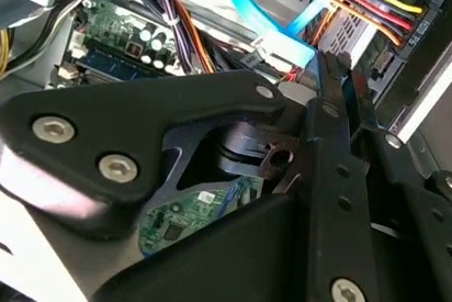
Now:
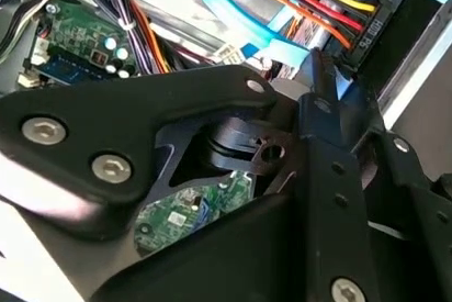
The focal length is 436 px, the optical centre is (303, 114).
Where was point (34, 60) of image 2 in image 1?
[75, 54]
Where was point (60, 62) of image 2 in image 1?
[98, 54]
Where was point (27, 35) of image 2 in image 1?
[64, 30]
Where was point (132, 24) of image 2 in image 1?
[176, 20]
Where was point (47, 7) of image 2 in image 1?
[84, 2]
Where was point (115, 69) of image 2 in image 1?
[150, 59]
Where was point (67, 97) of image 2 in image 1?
on the gripper
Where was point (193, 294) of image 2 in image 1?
on the gripper
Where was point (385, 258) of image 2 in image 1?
on the gripper
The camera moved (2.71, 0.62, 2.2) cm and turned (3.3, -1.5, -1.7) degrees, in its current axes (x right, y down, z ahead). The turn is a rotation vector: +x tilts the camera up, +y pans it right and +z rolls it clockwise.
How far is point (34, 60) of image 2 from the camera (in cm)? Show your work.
Same point in image 1: (75, 54)
Lens distortion: small
Corrected for the turn = (75, 54) rotated by (-3.3, 1.5, 1.7) degrees = (92, 74)
Parallax in x = 92 - 34 = 58 px
Pixels from centre = 92 - 303 = -211 px
Depth = (focal length × move right - pixels from centre × move ahead) / parallax = (436 × 2.71 - (-211) × 2.2) / 58 = (1181.56 - (-464.2)) / 58 = 1645.76 / 58 = 28.4 cm
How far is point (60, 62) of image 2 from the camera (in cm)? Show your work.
Same point in image 1: (98, 54)
Lens distortion: small
Corrected for the turn = (98, 54) rotated by (-3.3, 1.5, 1.7) degrees = (115, 74)
Parallax in x = 115 - 60 = 55 px
Pixels from centre = 115 - 303 = -188 px
Depth = (focal length × move right - pixels from centre × move ahead) / parallax = (436 × 2.71 - (-188) × 2.2) / 55 = (1181.56 - (-413.6)) / 55 = 1595.16 / 55 = 29.0 cm
